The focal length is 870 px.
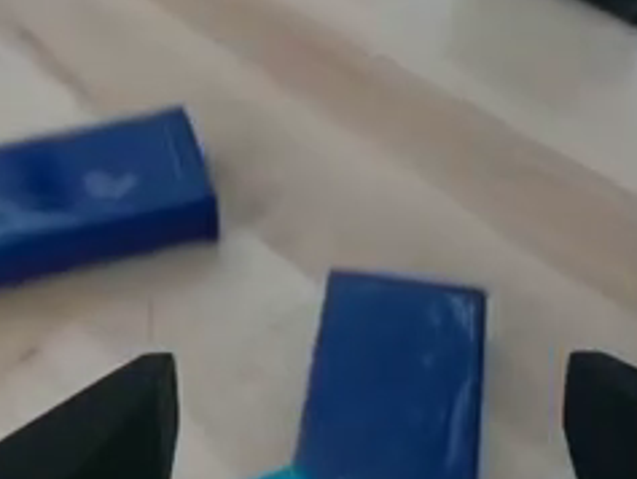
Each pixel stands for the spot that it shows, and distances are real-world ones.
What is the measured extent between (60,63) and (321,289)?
0.109 meters

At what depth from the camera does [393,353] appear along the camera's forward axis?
0.176 metres

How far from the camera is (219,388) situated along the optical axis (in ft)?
0.615

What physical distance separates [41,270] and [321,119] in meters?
0.086

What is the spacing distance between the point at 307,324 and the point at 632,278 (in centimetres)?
7.9

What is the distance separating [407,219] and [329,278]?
0.037 m

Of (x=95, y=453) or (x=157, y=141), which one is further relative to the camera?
(x=157, y=141)

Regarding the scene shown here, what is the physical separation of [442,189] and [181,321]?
0.076 metres

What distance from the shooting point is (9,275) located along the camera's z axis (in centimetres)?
19.8

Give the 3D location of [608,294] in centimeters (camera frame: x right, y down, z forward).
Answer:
(6.8, 1.3, 20.6)

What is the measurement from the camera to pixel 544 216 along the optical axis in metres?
0.221

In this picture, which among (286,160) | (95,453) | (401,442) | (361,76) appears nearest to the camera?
(95,453)

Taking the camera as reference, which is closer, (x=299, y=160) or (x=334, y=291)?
(x=334, y=291)

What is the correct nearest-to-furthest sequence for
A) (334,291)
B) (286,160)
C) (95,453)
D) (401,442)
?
1. (95,453)
2. (401,442)
3. (334,291)
4. (286,160)

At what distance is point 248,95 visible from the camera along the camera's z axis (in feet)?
0.806

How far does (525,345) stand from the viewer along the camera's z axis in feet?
0.646

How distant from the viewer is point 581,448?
102 millimetres

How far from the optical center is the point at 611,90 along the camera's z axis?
0.251 m

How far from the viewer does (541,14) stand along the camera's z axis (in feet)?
0.893

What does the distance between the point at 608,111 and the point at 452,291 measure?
9.2 centimetres

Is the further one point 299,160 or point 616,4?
point 616,4

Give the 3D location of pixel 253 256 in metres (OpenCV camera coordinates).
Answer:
(-0.016, 0.004, 0.210)

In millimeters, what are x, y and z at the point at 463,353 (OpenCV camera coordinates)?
(29, 23, 176)
